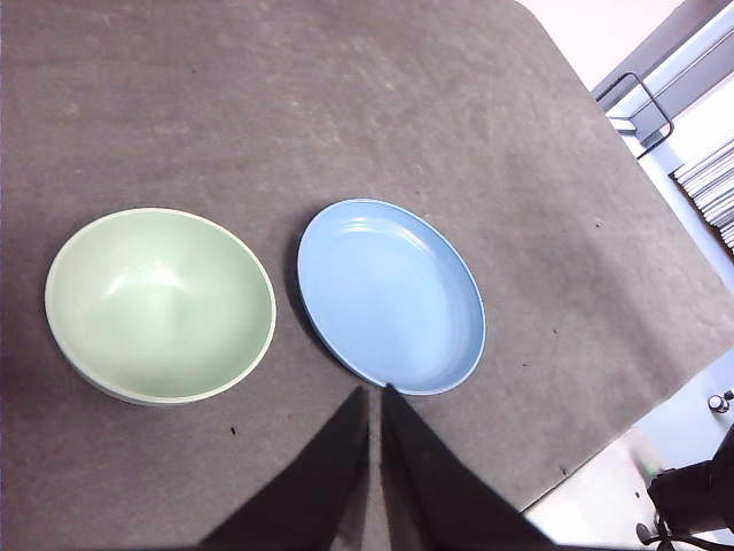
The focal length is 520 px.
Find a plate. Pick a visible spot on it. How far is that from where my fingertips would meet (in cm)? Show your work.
Where the fingertips would meet: pixel (379, 401), depth: about 12.3 cm
Plate: pixel (390, 294), depth: about 49.2 cm
Forward = object depth - fingertip depth = 49.2 - 12.3 = 36.9 cm
Right of the fingertips: about 1.3 cm
Down from the fingertips: about -1.2 cm
Total distance = sqrt(forward^2 + right^2 + down^2) = sqrt(36.9^2 + 1.3^2 + (-1.2)^2) = 36.9 cm
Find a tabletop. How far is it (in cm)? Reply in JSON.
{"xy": [345, 103], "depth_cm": 61.4}
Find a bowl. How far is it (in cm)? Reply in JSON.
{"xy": [158, 305], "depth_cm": 37.4}
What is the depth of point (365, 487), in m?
0.111
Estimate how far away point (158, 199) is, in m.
0.425
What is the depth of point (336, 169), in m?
0.550
